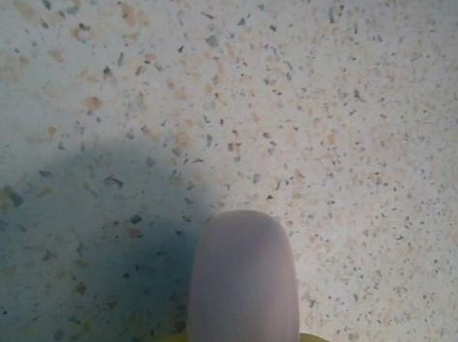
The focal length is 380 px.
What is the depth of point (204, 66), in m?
0.11
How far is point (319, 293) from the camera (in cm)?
13.8
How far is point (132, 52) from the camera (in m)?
0.10
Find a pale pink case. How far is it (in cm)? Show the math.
Position in the image: (241, 277)
Edge pixels: (186, 329), (298, 329)
Apparent size = 298 - 186 = 112 px
Actual size: about 1.9 cm
Depth = focal length * actual size / apparent size = 380 * 1.9 / 112 = 6.4 cm
